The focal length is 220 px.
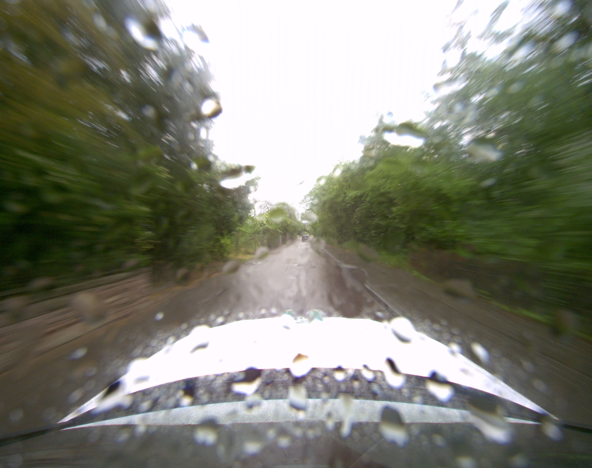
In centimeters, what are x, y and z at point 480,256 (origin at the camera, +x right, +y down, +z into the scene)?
(346, 45, 425)

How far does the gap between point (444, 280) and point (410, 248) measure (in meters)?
1.83

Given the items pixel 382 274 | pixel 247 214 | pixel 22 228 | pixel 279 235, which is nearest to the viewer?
pixel 22 228

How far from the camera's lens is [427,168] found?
22.4 feet

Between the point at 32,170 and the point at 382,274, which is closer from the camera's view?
the point at 32,170

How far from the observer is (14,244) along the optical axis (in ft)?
8.76

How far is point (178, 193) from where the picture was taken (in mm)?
5073

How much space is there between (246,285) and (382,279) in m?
3.97

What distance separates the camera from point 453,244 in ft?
17.9

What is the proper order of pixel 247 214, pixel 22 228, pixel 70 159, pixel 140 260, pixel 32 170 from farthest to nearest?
1. pixel 247 214
2. pixel 140 260
3. pixel 70 159
4. pixel 22 228
5. pixel 32 170

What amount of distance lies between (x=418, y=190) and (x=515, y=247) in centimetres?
242

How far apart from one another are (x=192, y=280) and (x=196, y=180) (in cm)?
387

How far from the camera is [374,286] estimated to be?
223 inches

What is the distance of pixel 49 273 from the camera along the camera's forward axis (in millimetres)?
3051

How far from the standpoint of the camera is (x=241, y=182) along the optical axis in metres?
11.6

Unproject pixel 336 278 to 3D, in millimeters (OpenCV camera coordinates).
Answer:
(1229, 1502, 7386)

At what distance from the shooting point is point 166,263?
621 cm

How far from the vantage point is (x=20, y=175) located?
2.38m

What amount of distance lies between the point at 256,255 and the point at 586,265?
1446 cm

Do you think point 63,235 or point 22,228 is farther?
point 63,235

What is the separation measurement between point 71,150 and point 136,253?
2191mm

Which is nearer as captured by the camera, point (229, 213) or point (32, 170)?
point (32, 170)

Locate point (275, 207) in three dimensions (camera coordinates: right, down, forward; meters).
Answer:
(-5.78, -5.82, 51.14)
